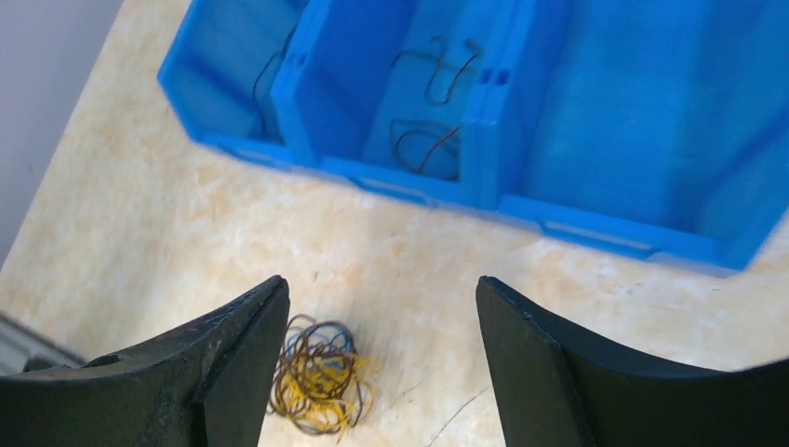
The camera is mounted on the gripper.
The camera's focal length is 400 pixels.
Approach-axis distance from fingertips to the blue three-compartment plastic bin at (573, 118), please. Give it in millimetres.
Still 194 mm.
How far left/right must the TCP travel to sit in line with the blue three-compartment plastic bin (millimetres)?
That's 149 mm right.
